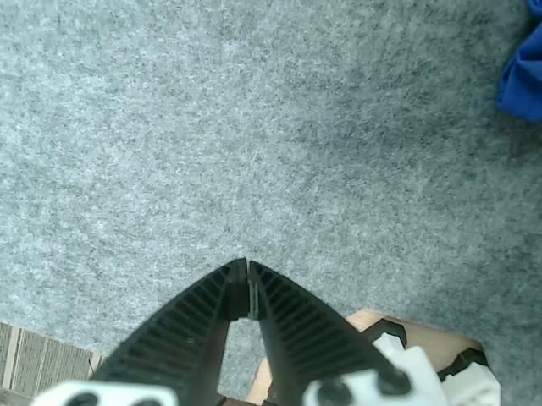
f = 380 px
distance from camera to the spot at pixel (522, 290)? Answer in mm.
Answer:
208
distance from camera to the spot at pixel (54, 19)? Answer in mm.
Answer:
179
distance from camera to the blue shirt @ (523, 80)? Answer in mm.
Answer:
154
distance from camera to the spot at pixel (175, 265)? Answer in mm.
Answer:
214
